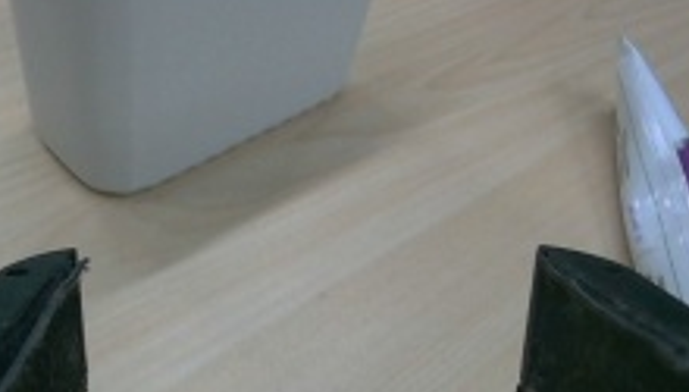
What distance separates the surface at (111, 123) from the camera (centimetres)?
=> 22.9 centimetres.
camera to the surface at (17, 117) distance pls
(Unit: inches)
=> 11.0 inches.
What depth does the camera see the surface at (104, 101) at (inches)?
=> 8.7 inches.
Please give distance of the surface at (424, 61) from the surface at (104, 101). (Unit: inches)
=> 7.8 inches.
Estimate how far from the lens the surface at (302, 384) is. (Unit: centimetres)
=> 22.2 centimetres.
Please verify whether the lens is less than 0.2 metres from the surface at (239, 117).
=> Nope.
